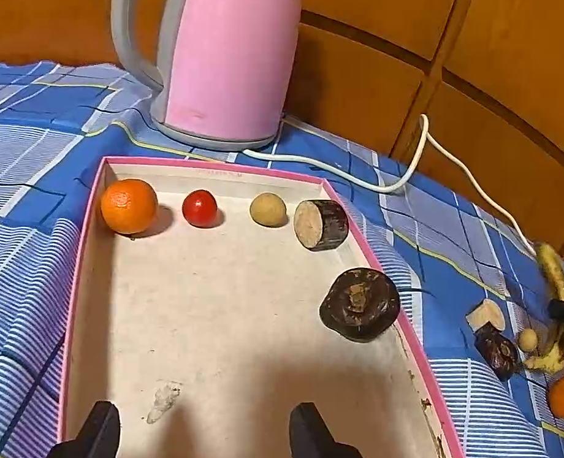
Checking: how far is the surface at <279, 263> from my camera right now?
26.7 cm.

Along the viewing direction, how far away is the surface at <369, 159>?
50.7 cm.

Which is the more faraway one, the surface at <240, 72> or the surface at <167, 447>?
The surface at <240, 72>.

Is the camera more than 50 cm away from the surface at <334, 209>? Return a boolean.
False

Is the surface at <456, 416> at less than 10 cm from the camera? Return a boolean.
False

